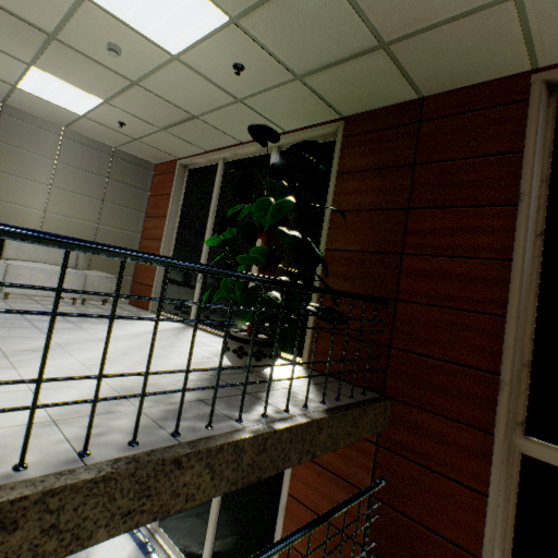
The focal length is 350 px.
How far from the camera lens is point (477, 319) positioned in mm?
3349

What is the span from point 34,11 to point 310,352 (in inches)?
190

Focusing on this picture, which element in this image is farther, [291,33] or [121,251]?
[291,33]

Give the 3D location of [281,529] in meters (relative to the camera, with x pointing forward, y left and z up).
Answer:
(4.41, -0.01, -2.96)

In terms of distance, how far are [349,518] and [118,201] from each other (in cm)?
685

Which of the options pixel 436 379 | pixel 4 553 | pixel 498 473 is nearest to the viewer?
pixel 4 553

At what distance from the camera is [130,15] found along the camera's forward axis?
314 centimetres

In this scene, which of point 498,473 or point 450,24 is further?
point 498,473

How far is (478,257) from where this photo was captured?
3392 mm

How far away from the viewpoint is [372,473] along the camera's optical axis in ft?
12.5

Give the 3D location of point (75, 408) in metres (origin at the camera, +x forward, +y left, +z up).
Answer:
(2.09, 1.23, -0.77)

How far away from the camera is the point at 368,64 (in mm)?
3446

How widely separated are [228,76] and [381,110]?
1.91m

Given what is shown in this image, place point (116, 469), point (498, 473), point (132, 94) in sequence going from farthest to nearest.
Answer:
1. point (132, 94)
2. point (498, 473)
3. point (116, 469)

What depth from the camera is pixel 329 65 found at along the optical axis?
11.7ft

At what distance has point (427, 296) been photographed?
365cm

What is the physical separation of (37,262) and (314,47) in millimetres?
5847

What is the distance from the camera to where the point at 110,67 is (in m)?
4.05

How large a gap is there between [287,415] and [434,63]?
3.46 meters

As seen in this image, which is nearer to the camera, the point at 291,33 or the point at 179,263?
the point at 179,263

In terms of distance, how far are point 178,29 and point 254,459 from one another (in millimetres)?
3843

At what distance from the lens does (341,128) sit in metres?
4.54

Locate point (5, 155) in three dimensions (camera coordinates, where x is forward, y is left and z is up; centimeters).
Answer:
(570, 483, 219)
